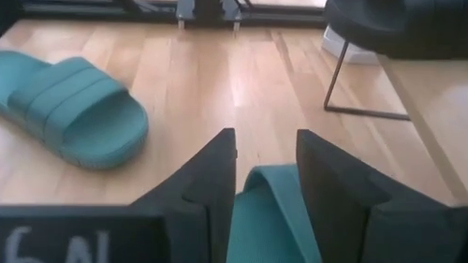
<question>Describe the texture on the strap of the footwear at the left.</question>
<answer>The strap has raised ridges or grooves running across it.</answer>
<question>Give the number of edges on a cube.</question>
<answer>12 edges</answer>
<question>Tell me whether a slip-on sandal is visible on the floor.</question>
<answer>Yes, it is.</answer>
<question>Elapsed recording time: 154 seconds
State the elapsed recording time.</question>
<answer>The elapsed recording time is 154 seconds.</answer>
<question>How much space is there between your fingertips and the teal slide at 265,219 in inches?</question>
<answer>I estimate 7.1 inches.</answer>
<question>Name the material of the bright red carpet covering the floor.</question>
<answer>There is no red carpet; the floor looks like light wood.</answer>
